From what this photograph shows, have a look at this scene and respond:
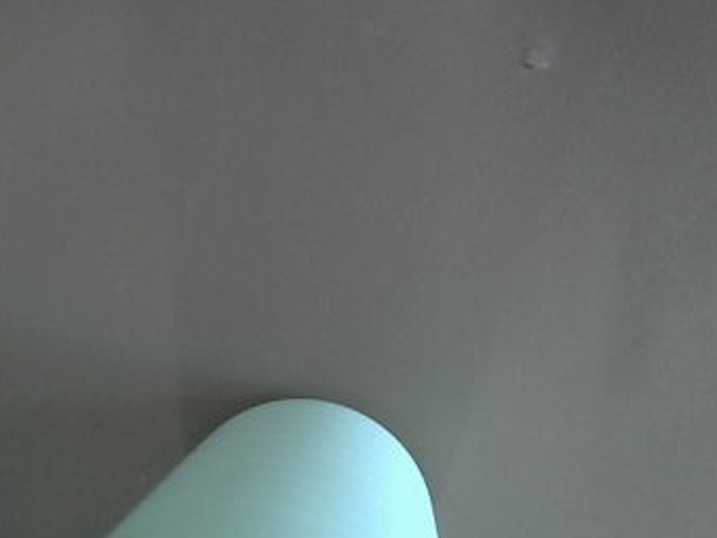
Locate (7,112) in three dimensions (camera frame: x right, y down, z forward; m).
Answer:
(-0.076, -0.034, 0.212)

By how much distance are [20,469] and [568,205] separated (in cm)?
14.0

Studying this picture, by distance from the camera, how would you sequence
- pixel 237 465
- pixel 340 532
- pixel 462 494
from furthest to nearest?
pixel 462 494
pixel 237 465
pixel 340 532

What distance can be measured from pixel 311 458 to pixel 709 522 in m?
0.096

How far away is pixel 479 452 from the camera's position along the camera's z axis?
0.221 meters

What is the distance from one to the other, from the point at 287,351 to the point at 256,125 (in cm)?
5.1

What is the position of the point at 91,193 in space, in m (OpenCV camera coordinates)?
(-0.058, -0.017, 0.215)

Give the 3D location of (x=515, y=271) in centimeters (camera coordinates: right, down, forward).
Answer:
(3.4, 0.0, 20.9)

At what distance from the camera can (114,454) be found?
0.231m

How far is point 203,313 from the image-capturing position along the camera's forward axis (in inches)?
8.64

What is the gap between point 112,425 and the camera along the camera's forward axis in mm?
229

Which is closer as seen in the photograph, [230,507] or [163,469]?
[230,507]

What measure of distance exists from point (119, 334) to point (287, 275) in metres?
0.041

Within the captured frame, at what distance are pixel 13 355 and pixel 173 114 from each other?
0.068m

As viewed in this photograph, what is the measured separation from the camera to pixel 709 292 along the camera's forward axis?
8.10 inches

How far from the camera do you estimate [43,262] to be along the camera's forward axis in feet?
0.723

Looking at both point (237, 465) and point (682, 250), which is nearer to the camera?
point (237, 465)

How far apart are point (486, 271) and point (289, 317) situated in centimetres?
4.4

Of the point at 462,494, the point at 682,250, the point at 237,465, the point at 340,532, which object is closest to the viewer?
the point at 340,532

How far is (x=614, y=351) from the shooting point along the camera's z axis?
8.33 inches

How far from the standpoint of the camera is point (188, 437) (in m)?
0.228

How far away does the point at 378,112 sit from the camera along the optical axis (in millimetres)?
203

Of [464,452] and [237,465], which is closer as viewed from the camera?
[237,465]
